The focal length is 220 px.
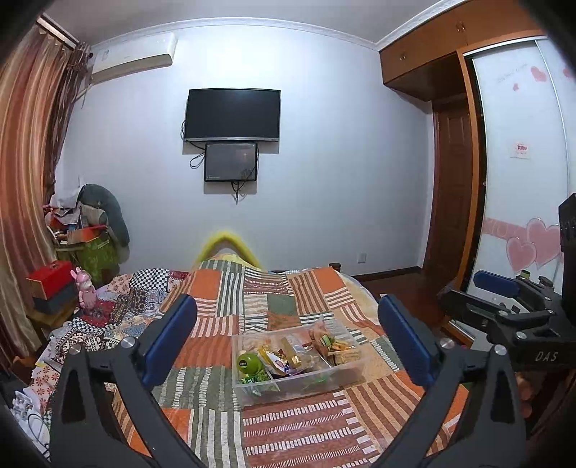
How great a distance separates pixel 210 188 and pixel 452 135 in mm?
2373

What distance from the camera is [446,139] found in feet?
5.740

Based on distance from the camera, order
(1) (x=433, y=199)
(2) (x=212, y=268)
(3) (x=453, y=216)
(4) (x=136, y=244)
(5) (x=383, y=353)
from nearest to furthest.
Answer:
(5) (x=383, y=353), (2) (x=212, y=268), (4) (x=136, y=244), (3) (x=453, y=216), (1) (x=433, y=199)

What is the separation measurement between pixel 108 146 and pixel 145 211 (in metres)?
0.696

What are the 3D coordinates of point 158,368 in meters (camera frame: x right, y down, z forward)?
(-0.054, 0.055, 0.066)

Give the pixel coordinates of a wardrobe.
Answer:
(518, 173)

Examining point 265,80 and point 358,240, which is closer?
point 265,80

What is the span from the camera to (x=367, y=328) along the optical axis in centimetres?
54.1

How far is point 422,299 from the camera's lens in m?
1.742

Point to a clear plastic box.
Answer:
[355, 365]

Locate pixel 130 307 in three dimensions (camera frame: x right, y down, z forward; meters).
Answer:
(-0.740, 0.350, 0.787)

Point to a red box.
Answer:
[50,277]

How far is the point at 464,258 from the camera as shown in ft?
3.574

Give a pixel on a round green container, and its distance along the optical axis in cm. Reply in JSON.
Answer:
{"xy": [248, 363], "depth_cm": 34.5}

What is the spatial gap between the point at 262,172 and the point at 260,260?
721mm

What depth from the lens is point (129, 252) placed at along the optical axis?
5.033ft

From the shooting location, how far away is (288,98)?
1.588m

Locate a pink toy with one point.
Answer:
(85, 290)

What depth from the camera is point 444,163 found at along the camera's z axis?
1.835m

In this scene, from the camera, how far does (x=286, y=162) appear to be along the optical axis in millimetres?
1713

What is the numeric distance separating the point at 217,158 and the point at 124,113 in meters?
1.006

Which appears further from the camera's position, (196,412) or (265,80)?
(265,80)

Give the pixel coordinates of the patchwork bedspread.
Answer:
[295, 432]
